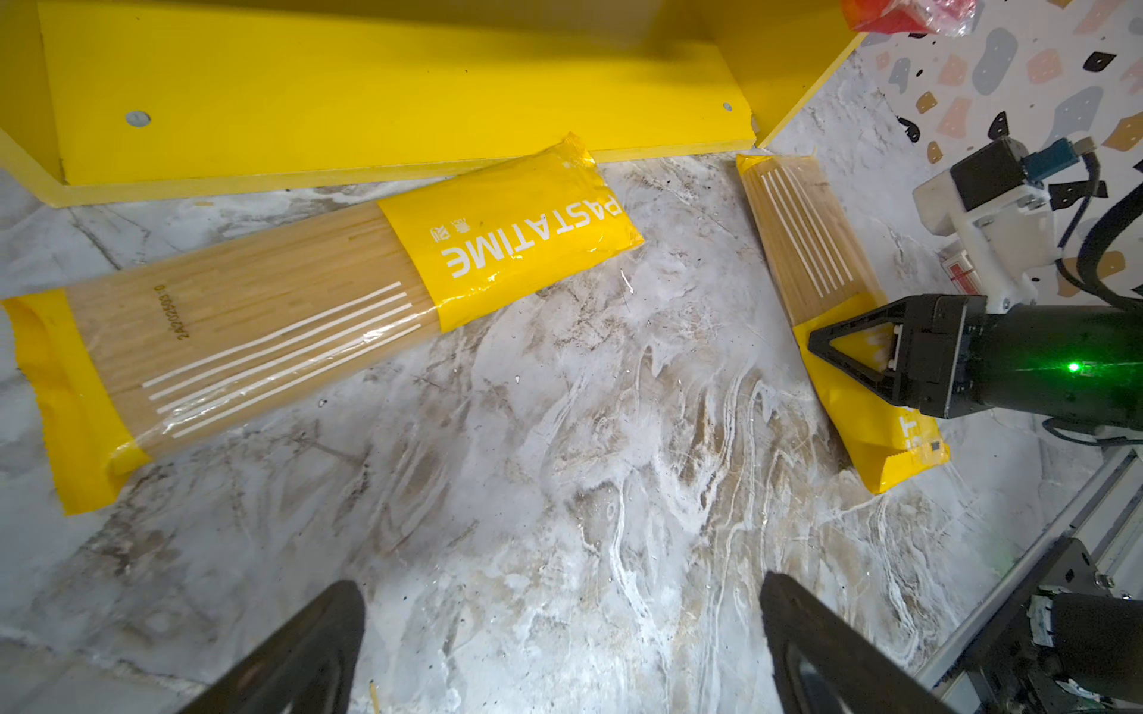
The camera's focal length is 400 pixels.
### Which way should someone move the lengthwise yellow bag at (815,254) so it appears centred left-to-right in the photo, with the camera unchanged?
left

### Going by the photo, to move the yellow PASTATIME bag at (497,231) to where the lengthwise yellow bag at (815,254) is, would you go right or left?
right

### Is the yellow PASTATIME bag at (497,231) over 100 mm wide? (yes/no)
no

